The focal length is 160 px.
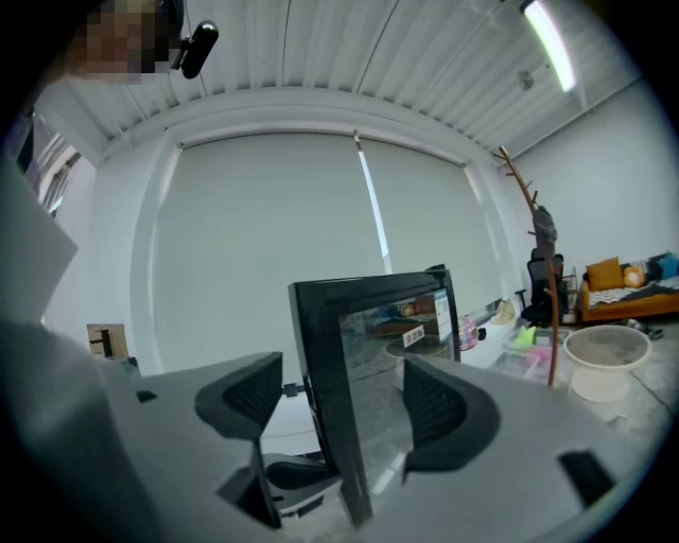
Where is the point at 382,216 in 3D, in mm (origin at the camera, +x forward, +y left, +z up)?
(1255, -337, 472)

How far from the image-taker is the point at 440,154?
160.3 centimetres

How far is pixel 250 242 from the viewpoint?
97.8 cm

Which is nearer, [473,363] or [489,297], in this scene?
[473,363]

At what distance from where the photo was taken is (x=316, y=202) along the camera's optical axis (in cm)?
113.3

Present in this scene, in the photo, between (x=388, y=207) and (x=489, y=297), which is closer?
(x=388, y=207)

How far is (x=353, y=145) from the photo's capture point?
1.314 m

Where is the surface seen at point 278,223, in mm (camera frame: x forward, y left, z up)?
(1041, 436, 353)

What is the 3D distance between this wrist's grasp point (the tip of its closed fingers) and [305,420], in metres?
0.935

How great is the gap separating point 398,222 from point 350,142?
0.938 meters

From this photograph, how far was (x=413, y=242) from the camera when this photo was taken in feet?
4.252

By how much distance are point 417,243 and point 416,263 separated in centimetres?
18.5

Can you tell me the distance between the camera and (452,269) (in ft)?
4.535

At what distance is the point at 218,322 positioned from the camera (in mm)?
856

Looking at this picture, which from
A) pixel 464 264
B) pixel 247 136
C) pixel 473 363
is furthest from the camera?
pixel 464 264

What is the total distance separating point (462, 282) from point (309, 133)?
209.5 cm

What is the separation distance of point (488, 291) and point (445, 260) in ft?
2.800

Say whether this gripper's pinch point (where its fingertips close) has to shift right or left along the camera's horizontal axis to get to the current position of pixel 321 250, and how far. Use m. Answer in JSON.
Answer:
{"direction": "left", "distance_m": 0.127}

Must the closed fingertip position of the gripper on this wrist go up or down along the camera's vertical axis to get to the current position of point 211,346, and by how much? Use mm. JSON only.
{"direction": "down", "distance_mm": 416}

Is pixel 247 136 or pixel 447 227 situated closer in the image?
pixel 247 136

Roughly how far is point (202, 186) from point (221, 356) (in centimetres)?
127.1

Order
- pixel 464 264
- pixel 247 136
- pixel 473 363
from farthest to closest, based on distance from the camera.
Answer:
pixel 464 264 → pixel 247 136 → pixel 473 363

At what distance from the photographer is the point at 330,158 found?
1.225 m

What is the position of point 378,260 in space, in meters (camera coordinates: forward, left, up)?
(1.185, -0.276, 0.104)

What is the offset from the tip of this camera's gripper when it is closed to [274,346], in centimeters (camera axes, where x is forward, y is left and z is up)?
(82.1, 42.1, -40.7)

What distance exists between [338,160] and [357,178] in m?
0.239

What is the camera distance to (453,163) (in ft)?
5.689
